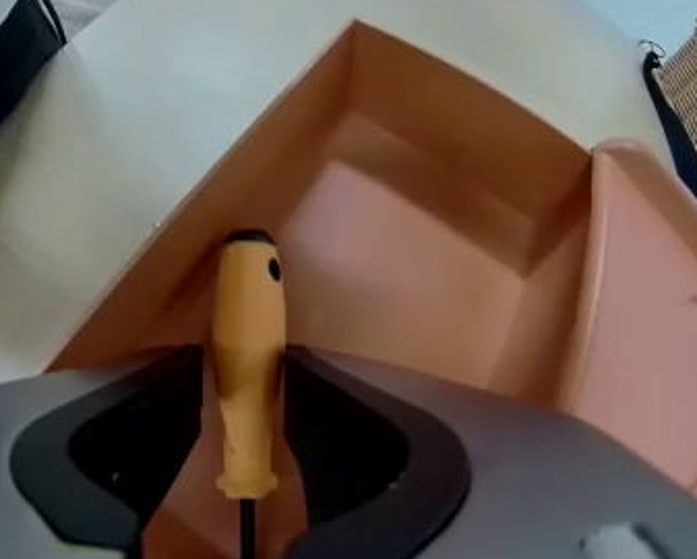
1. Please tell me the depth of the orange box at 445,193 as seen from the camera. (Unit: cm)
It's roughly 16.2 cm from the lens.
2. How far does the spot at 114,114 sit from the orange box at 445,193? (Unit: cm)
19.0 cm
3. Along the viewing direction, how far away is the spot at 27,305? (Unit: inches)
Roughly 4.0 in.
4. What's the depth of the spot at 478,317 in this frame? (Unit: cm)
I'd estimate 15.7 cm.
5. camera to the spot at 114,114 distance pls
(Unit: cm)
It's 12.4 cm away.
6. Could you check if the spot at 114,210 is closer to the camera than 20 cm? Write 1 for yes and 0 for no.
1
